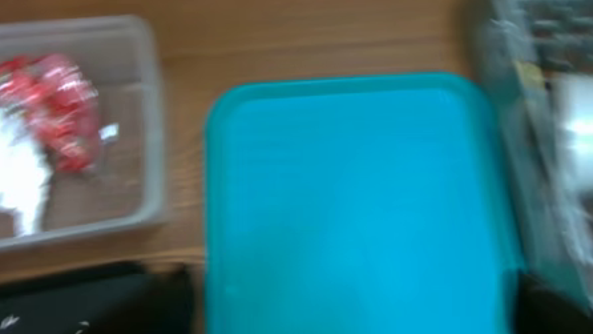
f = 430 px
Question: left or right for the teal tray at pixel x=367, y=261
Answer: right

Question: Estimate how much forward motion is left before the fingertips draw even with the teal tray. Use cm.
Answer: 26.0 centimeters

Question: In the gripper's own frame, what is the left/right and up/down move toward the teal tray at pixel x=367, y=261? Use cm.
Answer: right: 1.3 centimeters, down: 23.4 centimeters

